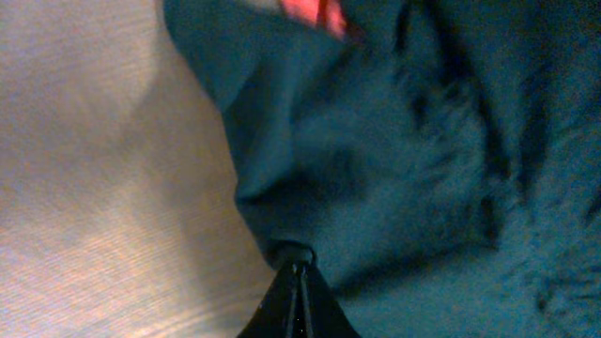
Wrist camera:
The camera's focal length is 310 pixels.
camera depth of the spot at (x=277, y=209): 174 mm
depth of the spot at (x=134, y=172): 176 mm
the spot at (x=315, y=186) observed depth: 184 mm
foreground pick, the spot at (x=454, y=115) vs the spot at (x=68, y=295): the spot at (x=68, y=295)
the black garment at pixel (x=366, y=202) depth: 191 mm
true distance the black garment at pixel (x=366, y=202) to the spot at (x=134, y=172): 140 mm
the spot at (x=95, y=23) z distance from camera: 177 mm
the spot at (x=35, y=174) distance from viewpoint: 165 mm
